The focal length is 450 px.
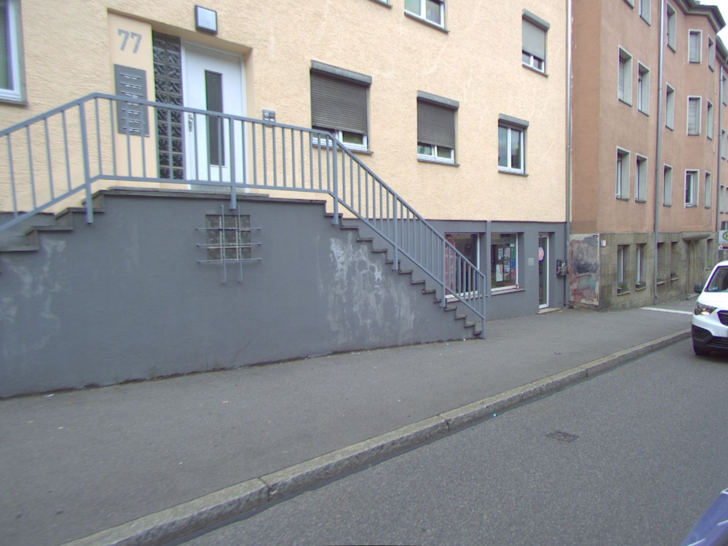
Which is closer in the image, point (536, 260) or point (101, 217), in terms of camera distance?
point (101, 217)

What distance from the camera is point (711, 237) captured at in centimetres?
2316

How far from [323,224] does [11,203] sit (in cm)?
360

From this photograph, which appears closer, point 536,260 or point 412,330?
point 412,330

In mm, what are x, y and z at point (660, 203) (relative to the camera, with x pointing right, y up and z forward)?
(11092, 2491, 16649)

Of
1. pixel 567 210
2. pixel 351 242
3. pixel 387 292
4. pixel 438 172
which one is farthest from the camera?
pixel 567 210

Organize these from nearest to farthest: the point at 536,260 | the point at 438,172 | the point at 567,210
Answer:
the point at 438,172, the point at 536,260, the point at 567,210

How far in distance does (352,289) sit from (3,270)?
4.08 meters

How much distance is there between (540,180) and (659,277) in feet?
26.8

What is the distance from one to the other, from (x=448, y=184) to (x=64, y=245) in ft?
24.4

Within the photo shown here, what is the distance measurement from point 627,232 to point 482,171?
6.81 m

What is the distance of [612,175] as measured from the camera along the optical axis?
13.6m

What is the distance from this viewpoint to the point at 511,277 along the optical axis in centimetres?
1213

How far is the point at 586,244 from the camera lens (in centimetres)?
1337

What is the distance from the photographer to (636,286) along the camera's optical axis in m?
15.2

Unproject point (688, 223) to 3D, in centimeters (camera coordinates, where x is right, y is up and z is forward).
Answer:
(1417, 209, 1940)

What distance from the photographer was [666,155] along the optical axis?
1721 centimetres

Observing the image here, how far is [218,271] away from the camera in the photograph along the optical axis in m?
5.49

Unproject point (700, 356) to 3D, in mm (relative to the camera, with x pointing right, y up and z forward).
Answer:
(5951, -1421, 7889)

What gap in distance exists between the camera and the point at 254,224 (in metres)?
5.76

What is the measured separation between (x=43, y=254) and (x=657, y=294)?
61.9ft

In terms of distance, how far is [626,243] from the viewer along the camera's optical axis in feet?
49.0

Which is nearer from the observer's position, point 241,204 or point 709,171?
point 241,204
